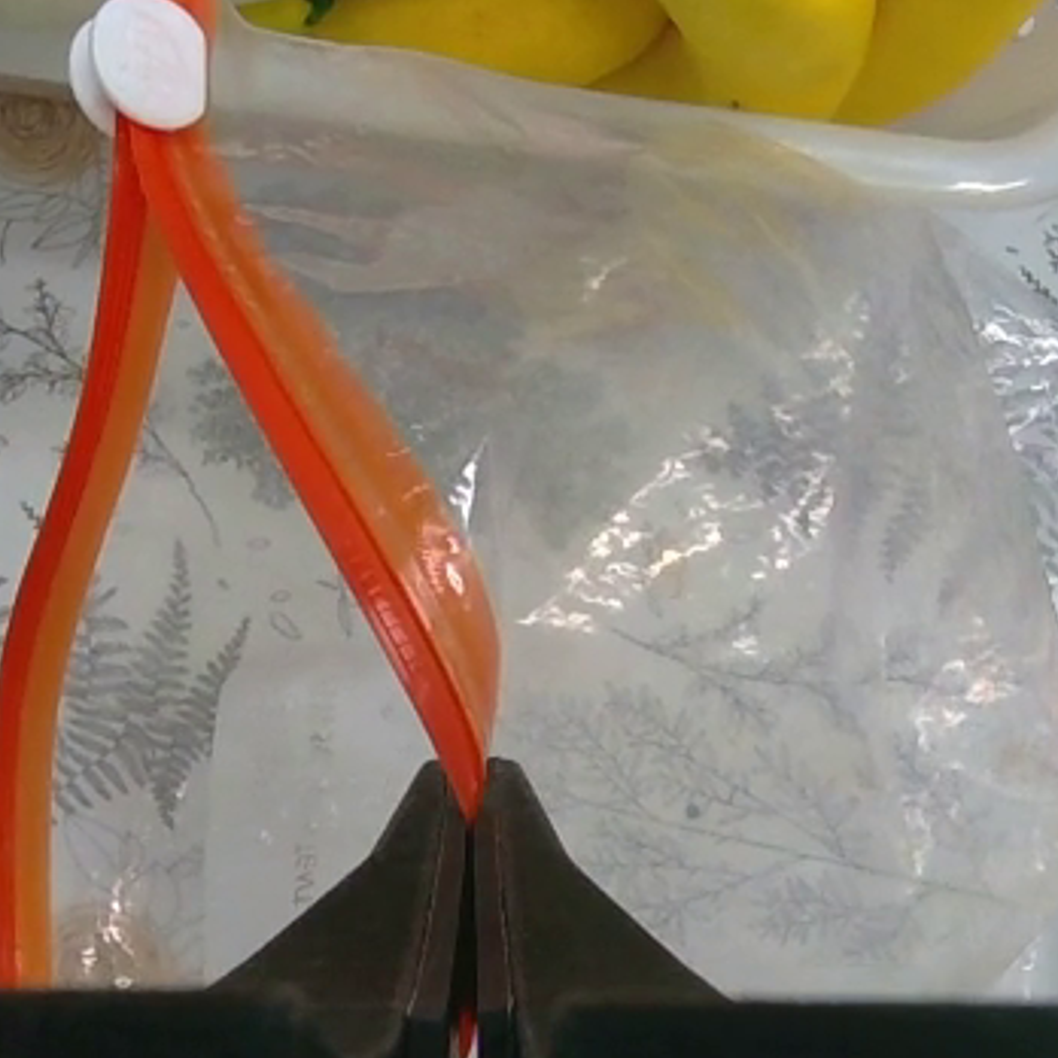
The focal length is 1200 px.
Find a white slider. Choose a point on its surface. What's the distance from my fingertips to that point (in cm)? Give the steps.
Where the fingertips would meet: at (473, 790), depth ~ 14.9 cm
White slider: at (150, 53), depth ~ 13.3 cm
Forward = object depth - fingertip depth = 13.3 - 14.9 = -1.6 cm
Right of the fingertips ~ -3.6 cm
Down from the fingertips ~ -8.5 cm
Total distance = sqrt(forward**2 + right**2 + down**2) = sqrt((-1.6)**2 + (-3.6)**2 + (-8.5)**2) = 9.4 cm
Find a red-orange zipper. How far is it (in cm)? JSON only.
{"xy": [287, 351], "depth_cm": 12.6}
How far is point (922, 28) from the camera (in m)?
0.228
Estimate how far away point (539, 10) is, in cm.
24.0
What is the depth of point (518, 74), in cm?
24.9
